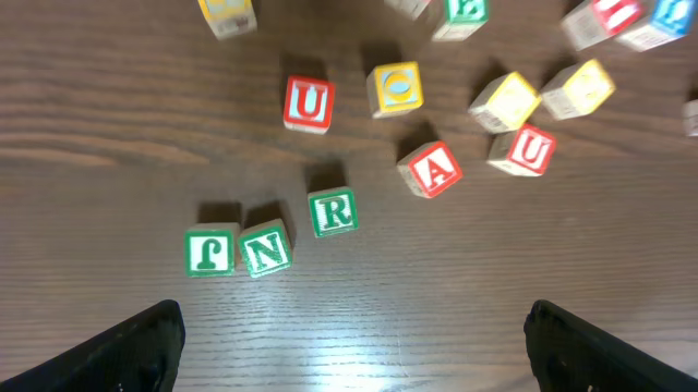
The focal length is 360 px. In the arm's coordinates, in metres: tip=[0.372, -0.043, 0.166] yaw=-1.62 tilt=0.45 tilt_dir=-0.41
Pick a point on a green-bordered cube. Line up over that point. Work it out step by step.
Green-bordered cube: at (333, 203)
Going straight down, the gripper lands at: (311, 232)
Error right in the image ≈ 0.012 m
Error up in the image ≈ 0.024 m
Image right, in the arm's axes = (cos(yaw), sin(yaw)) = (cos(-1.62), sin(-1.62)) = (-0.049, -0.999)
Image up, in the arm's axes = (-sin(yaw), cos(yaw)) = (0.999, -0.049)
Move = error right * image right + error up * image up = 0.012 * (-0.049, -0.999) + 0.024 * (0.999, -0.049) = (0.023, -0.013) m
Target = tip + move = (0.372, -0.043) + (0.023, -0.013) = (0.395, -0.056) m
Distance to move = sqrt(0.023^2 + (-0.013)^2) = 0.026 m
Lined up already (within 0.02 m)? 0.026 >= 0.02, so no
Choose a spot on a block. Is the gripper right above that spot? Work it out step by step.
Block: at (430, 169)
Going straight down, the gripper lands at: (311, 232)
Error right in the image ≈ 0.079 m
Error up in the image ≈ 0.047 m
Image right, in the arm's axes = (cos(yaw), sin(yaw)) = (cos(-1.62), sin(-1.62)) = (-0.049, -0.999)
Image up, in the arm's axes = (-sin(yaw), cos(yaw)) = (0.999, -0.049)
Move = error right * image right + error up * image up = 0.079 * (-0.049, -0.999) + 0.047 * (0.999, -0.049) = (0.043, -0.081) m
Target = tip + move = (0.372, -0.043) + (0.043, -0.081) = (0.415, -0.124) m
Distance to move = sqrt(0.043^2 + (-0.081)^2) = 0.092 m
Lined up (within 0.02 m)? 0.092 >= 0.02, so no
